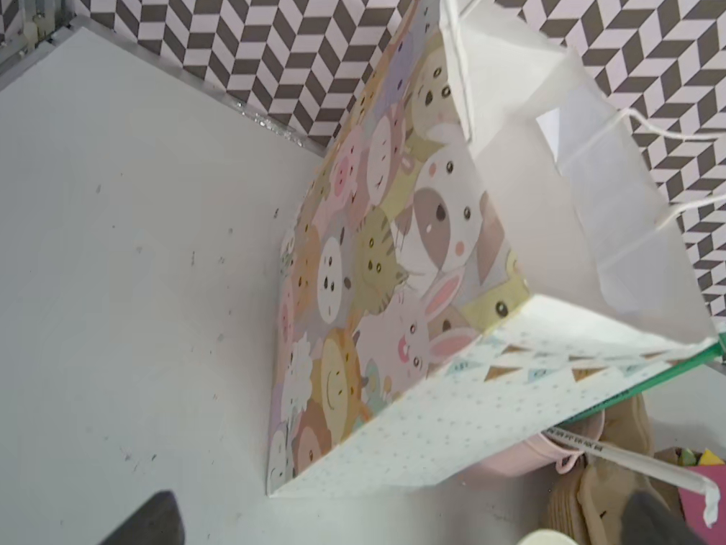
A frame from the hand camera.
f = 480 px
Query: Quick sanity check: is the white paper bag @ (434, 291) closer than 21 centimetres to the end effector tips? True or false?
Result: True
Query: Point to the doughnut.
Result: There isn't a doughnut in this view.
